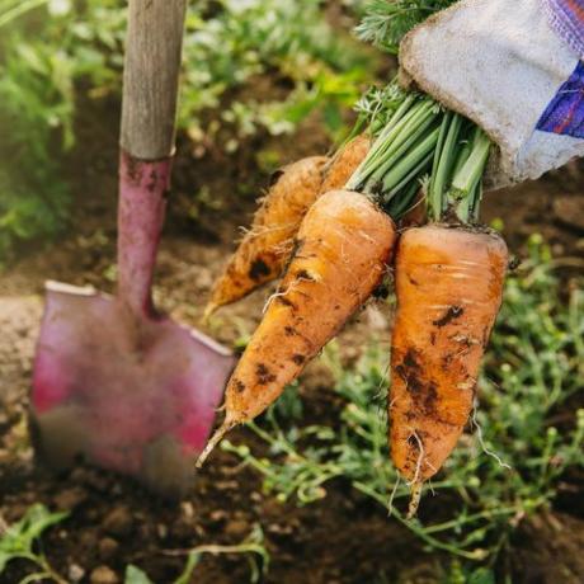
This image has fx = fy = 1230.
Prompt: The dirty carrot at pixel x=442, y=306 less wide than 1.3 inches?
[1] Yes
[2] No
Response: 2

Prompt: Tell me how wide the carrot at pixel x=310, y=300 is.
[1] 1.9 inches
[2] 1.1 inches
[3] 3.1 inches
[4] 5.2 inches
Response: 1

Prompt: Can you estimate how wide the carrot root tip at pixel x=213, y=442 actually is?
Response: 0.2 inches

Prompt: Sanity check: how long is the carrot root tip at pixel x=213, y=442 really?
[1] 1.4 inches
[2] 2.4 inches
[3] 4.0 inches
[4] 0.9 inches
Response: 1

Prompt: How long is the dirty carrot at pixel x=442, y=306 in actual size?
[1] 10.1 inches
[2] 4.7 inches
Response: 1

